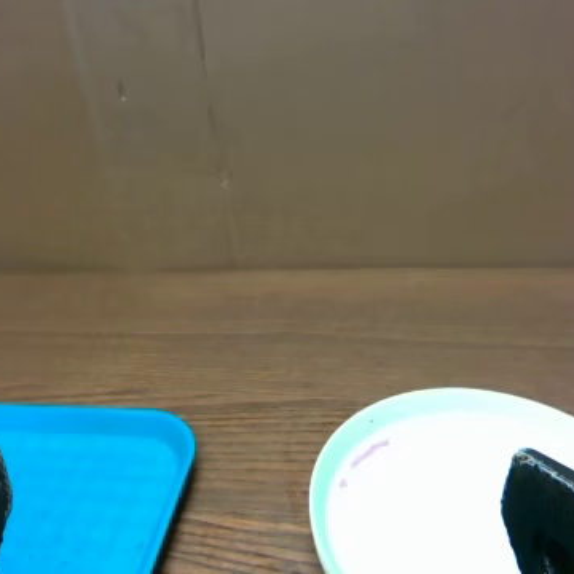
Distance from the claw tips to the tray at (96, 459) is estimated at 0.307 m.
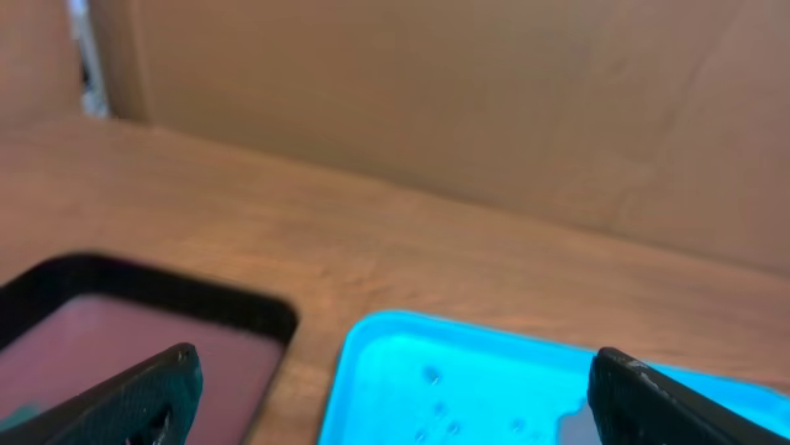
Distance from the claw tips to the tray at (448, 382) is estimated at 0.233 m.
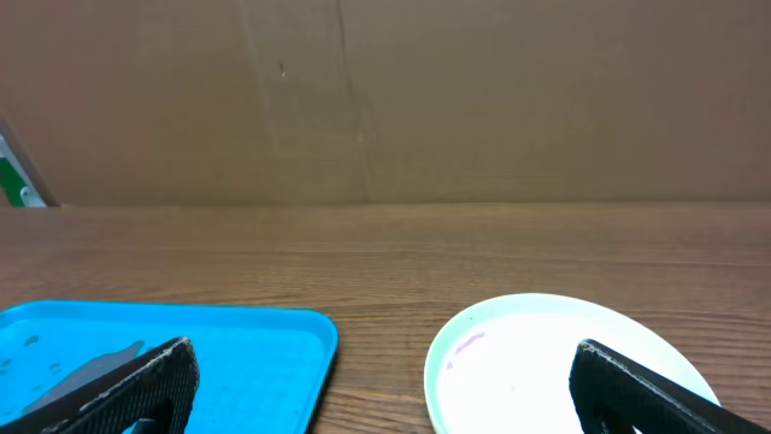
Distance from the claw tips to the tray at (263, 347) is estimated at 0.307 m.
